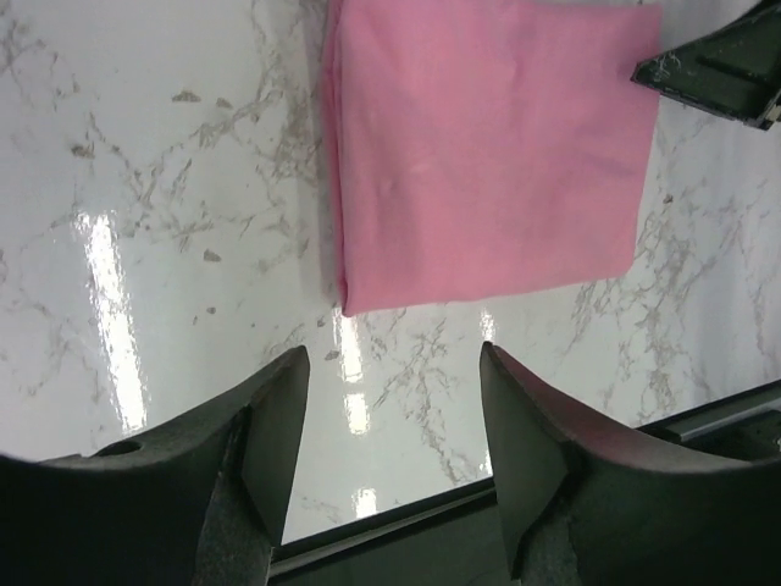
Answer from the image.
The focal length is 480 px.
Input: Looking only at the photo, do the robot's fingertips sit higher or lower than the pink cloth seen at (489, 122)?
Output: Lower.
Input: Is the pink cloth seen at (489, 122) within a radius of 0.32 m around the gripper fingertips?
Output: Yes.
